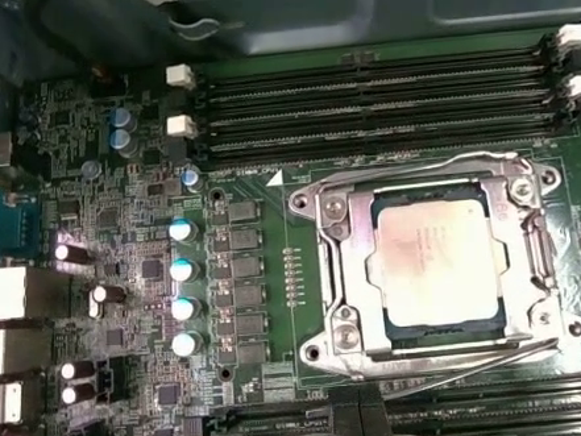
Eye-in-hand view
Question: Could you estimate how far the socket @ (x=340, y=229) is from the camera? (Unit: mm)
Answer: Estimated at 192 mm.

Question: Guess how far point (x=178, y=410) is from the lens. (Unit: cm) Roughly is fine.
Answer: 19 cm from the camera.

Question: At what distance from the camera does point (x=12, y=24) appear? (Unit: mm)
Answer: 175 mm or so.

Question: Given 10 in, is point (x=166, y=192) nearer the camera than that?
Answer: yes

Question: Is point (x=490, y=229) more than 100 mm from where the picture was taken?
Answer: yes

